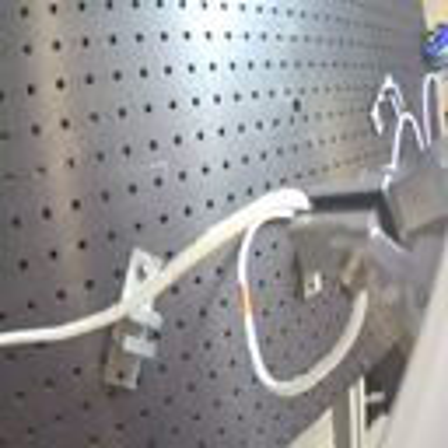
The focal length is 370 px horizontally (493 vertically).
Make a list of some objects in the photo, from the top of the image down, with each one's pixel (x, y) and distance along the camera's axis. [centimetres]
blue plastic part: [439, 36]; 63.8 cm
metal bracket: [390, 96]; 53.2 cm
metal bracket: [313, 281]; 42.3 cm
metal bracket: [127, 344]; 27.0 cm

